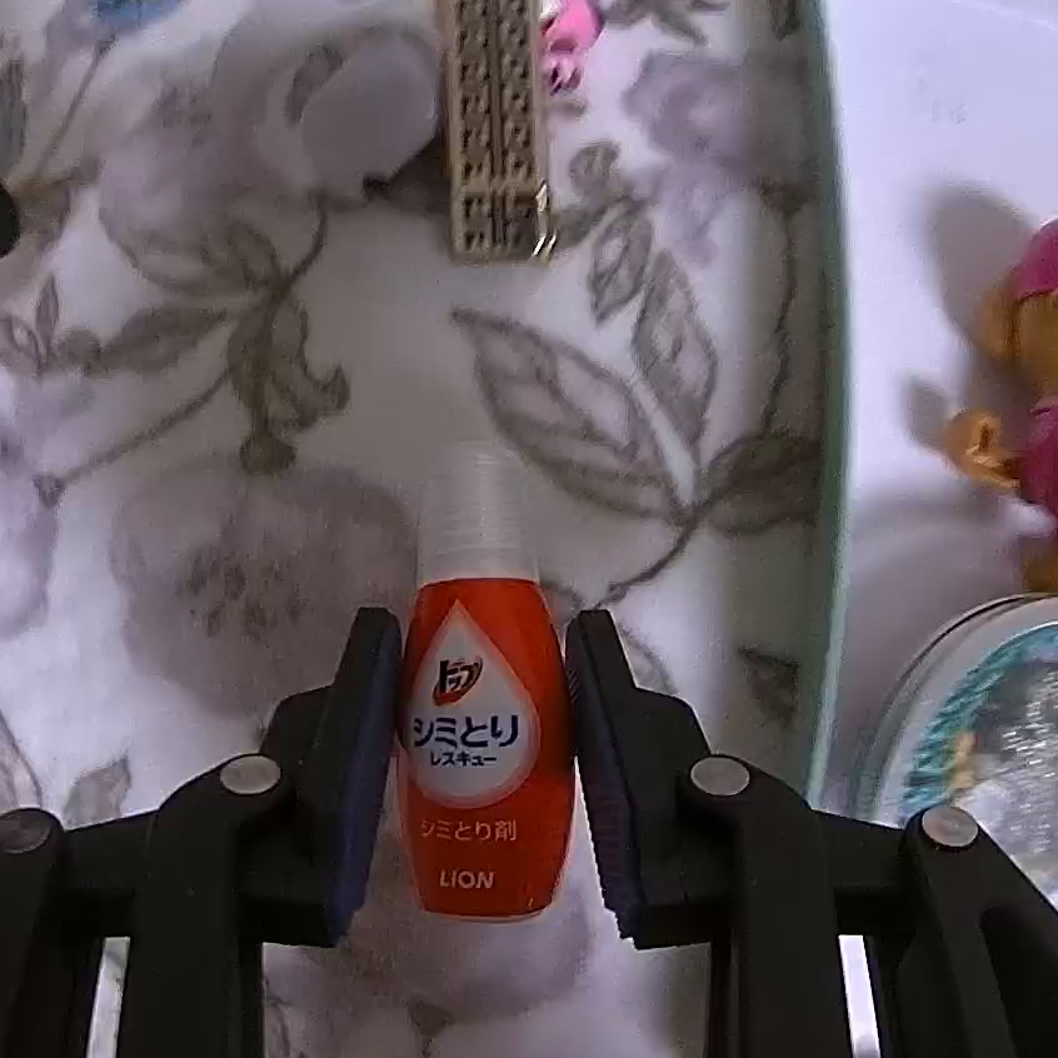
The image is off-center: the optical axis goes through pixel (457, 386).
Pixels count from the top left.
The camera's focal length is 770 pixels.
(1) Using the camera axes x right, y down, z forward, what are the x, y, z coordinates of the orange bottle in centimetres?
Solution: (0.1, 3.9, 10.0)
